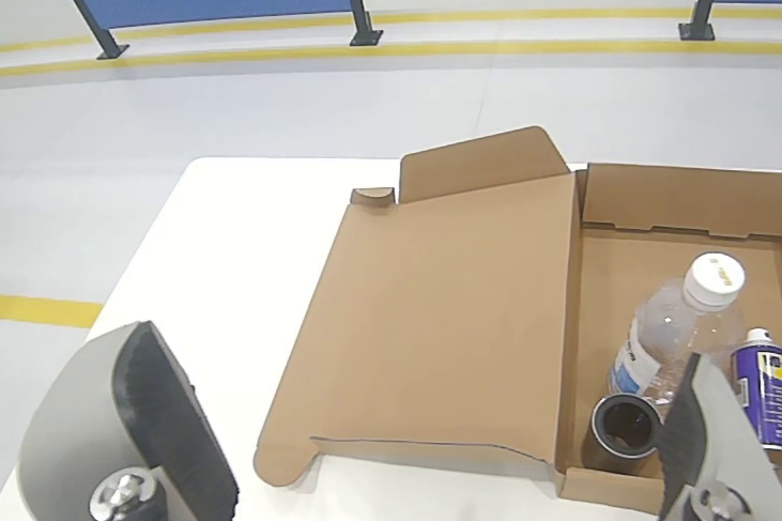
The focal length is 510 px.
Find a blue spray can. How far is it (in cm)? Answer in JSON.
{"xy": [764, 378], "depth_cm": 39.9}
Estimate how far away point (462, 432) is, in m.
0.405
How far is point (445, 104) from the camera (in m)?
2.041
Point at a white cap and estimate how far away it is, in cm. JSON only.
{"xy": [717, 276], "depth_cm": 29.2}
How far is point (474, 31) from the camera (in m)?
2.294
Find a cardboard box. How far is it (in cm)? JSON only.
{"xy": [474, 304], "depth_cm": 47.2}
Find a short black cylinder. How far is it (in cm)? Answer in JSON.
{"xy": [622, 437], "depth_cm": 37.7}
